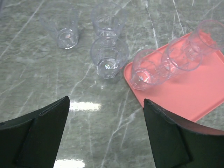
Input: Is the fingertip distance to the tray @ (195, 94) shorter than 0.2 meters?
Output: No.
